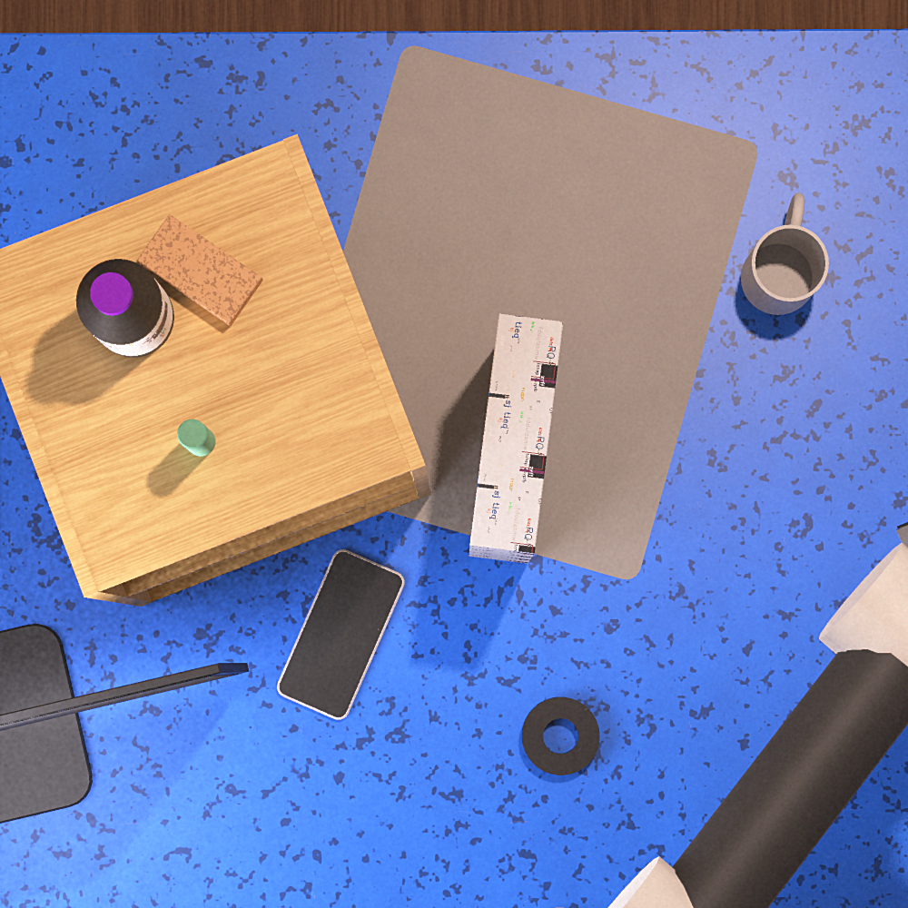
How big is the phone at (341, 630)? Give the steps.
Actual size ≈ 14.5 cm
Edges: (308, 707), (372, 561)
Size in the image = √((372 − 308)² + (707 − 561)²) = 159 px
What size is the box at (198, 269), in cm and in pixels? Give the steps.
Actual size ≈ 8.9 cm
Edges: (152, 237), (246, 302)
Size in the image = √((246 − 152)² + (302 − 237)²) = 114 px
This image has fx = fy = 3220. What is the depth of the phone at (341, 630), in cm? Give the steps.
Depth = focal length × actual size ÷ size in the image = 3220 × 14.5 ÷ 159 = 293.6 cm
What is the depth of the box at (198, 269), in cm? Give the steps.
Depth = focal length × actual size ÷ size in the image = 3220 × 8.9 ÷ 114 = 251.4 cm
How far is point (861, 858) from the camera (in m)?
2.923
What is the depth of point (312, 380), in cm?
250.5
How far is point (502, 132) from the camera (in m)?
2.966
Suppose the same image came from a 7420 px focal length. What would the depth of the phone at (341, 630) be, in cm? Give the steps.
Depth = focal length × actual size ÷ size in the image = 7420 × 14.5 ÷ 159 = 676.7 cm
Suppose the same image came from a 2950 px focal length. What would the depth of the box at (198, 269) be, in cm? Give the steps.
Depth = focal length × actual size ÷ size in the image = 2950 × 8.9 ÷ 114 = 230.3 cm
